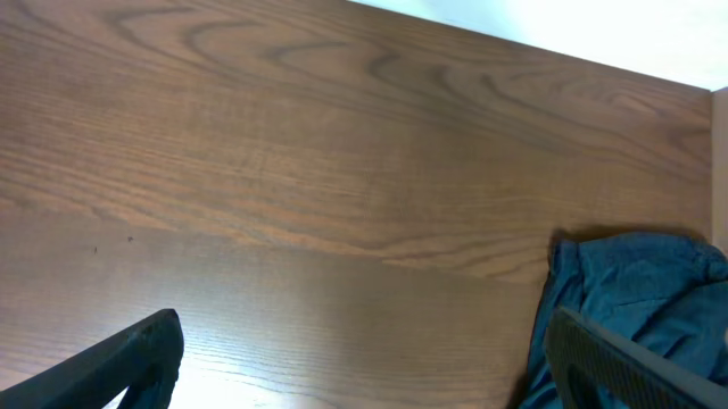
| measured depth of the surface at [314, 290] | 45.4 centimetres. |
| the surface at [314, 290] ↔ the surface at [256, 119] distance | 22.8 centimetres. |
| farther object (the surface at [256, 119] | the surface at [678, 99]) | The surface at [678, 99]. |
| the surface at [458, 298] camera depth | 48.0 centimetres. |
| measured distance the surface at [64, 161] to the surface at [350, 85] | 35.9 centimetres. |
